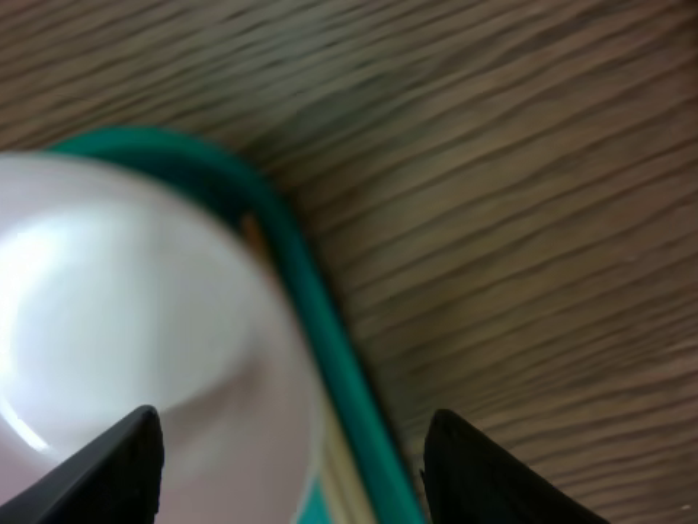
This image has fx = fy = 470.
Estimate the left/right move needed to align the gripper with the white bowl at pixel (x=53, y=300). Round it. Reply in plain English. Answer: Compared with the fingertips, the white bowl at pixel (x=53, y=300) sits off to the side by 7 centimetres to the left.
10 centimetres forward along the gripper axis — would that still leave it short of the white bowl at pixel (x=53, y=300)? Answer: No.
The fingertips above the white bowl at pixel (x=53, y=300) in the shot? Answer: No.
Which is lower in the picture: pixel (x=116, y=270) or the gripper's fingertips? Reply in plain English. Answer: In the picture, the gripper's fingertips appear lower than pixel (x=116, y=270).
